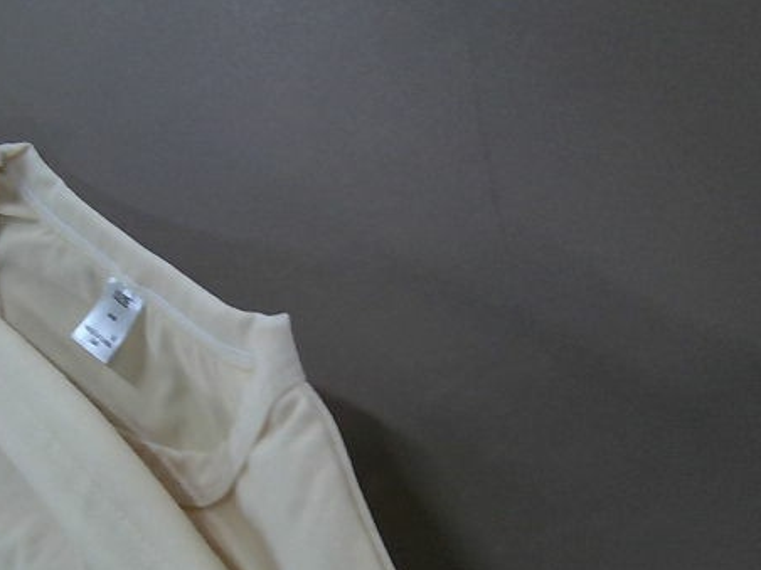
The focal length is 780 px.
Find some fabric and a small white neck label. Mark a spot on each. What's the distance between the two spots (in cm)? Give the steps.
Fabric: pixel (31, 559), depth ≈ 25.3 cm
Small white neck label: pixel (105, 325), depth ≈ 24.6 cm
Offset in the image plane ≈ 8.0 cm
Depth offset = 25.3 − 24.6 = 0.7 cm
Total distance = √(offset in the image plane² + depth offset²) = √(8.0² + 0.7²) = 8.0 cm
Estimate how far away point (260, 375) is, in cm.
20.9
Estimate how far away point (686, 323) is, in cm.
21.9
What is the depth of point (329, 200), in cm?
26.1
